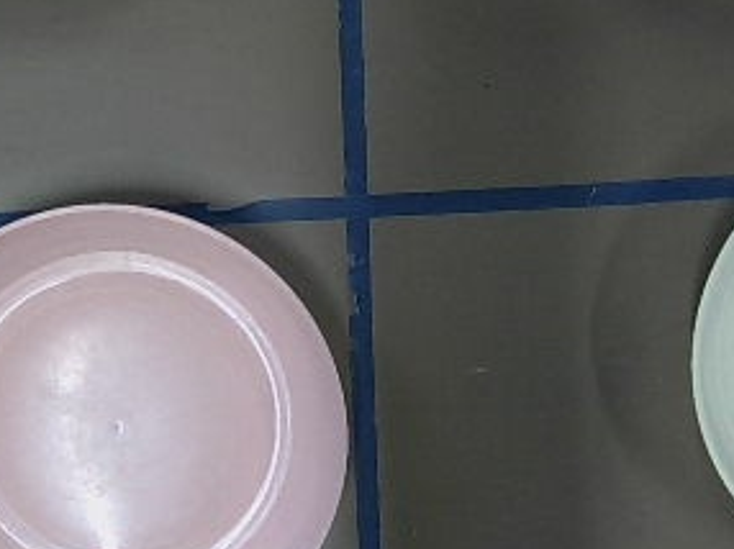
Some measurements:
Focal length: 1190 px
Estimate how far the surface at (537, 324) lies from the surface at (383, 324) in the physical scene. 67 mm
Estimate how far the surface at (588, 434) lies from the surface at (635, 465) in the physical scene. 25 mm
Estimate how far the surface at (663, 26) lies from the surface at (417, 16) in the physical scene. 105 mm
Please report the distance between the lens and the surface at (417, 16). 504 mm
What's the depth of the surface at (537, 324) in this frame? 527 mm
Tell me the distance between the camera and the surface at (588, 434). 536 mm
